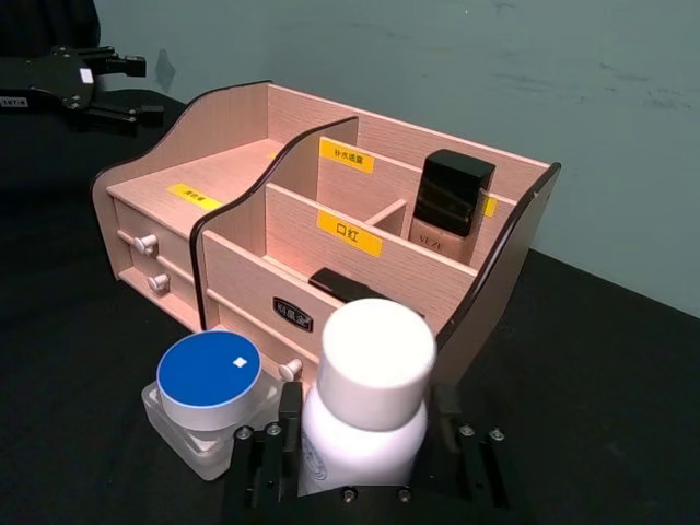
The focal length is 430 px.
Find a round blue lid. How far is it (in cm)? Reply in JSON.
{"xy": [208, 369], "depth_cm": 22.6}
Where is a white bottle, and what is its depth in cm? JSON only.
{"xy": [365, 415], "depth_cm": 12.3}
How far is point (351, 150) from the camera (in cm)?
31.9
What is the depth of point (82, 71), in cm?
37.0
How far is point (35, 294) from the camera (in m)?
0.335
